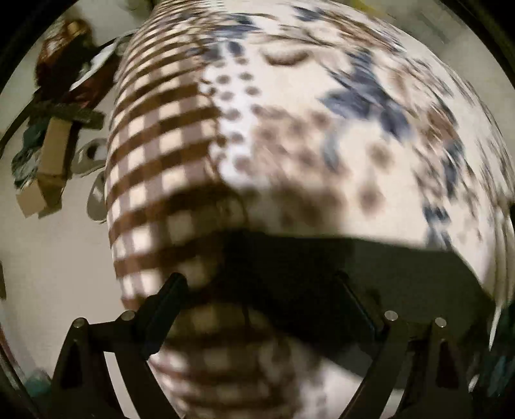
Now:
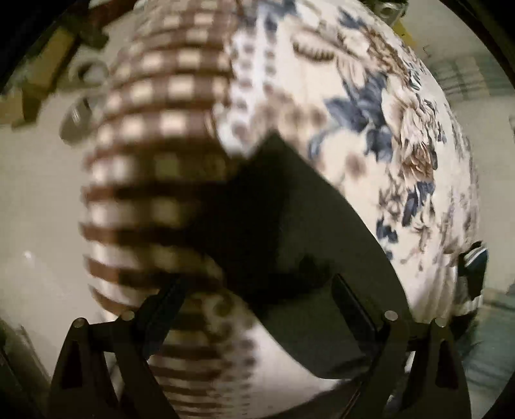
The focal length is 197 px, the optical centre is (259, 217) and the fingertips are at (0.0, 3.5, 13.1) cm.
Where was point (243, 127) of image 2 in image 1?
[246, 159]
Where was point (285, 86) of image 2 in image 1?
[275, 101]
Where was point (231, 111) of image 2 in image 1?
[228, 147]
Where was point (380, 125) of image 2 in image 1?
[385, 102]
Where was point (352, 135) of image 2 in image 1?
[363, 124]
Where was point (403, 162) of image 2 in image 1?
[424, 131]
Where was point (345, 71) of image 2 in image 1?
[328, 63]
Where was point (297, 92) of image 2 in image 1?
[288, 102]
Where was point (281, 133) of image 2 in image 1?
[288, 150]
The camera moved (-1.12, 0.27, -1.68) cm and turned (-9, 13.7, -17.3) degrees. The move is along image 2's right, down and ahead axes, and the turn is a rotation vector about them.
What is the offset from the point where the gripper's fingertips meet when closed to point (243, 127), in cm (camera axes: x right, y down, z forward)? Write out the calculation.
Match in image 1: (246, 159)
Lens distortion: too large to triangulate
Estimated depth: about 14.1 cm
Right of the camera: about -1.2 cm
Down from the camera: about -7.0 cm
Offset = (right, down, depth) - fingertips = (-1.2, -7.0, 14.1) - (0.0, 3.5, 13.1) = (-1.2, -10.5, 1.0) cm
Between the fingers? no
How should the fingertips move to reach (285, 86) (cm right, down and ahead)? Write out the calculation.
Match in image 1: (275, 101)
Lens distortion: too large to triangulate
Estimated depth: about 13.8 cm
Right of the camera: about 2.3 cm
Down from the camera: about -11.0 cm
Offset = (right, down, depth) - fingertips = (2.3, -11.0, 13.8) - (0.0, 3.5, 13.1) = (2.3, -14.5, 0.7) cm
Between the fingers? no
